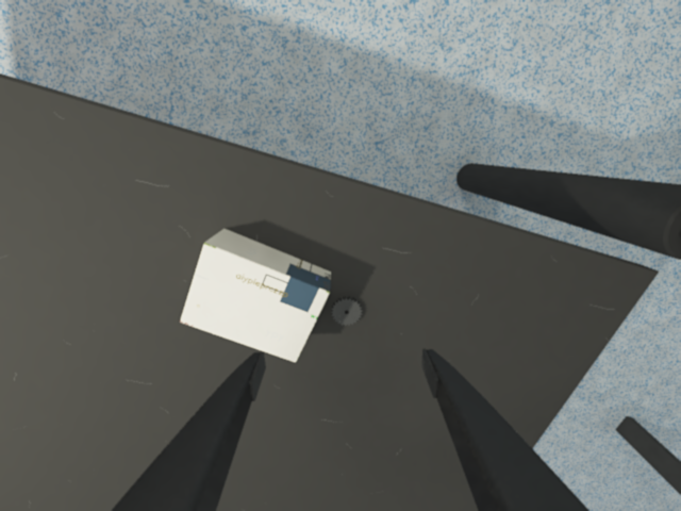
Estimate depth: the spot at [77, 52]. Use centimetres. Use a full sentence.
The photo places the spot at [77, 52] at a depth of 83.7 centimetres.

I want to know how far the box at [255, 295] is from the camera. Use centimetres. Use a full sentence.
The distance between the camera and the box at [255, 295] comes out to 33.1 centimetres.

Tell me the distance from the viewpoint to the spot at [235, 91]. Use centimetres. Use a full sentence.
In camera coordinates, the spot at [235, 91] has a depth of 87.6 centimetres.

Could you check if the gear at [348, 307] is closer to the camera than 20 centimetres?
No.

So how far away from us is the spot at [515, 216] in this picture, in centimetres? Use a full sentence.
The camera sees the spot at [515, 216] at a depth of 101.9 centimetres.

